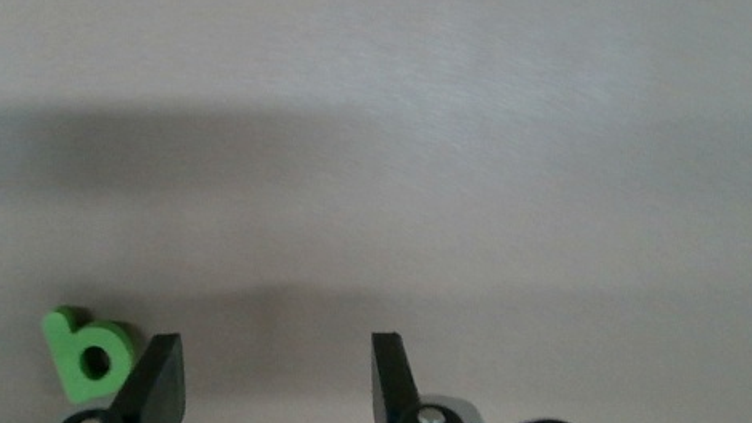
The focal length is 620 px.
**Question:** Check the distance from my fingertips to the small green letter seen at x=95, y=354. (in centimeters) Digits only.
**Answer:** 8.6

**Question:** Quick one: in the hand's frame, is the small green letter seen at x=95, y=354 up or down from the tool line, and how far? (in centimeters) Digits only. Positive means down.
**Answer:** 2.2

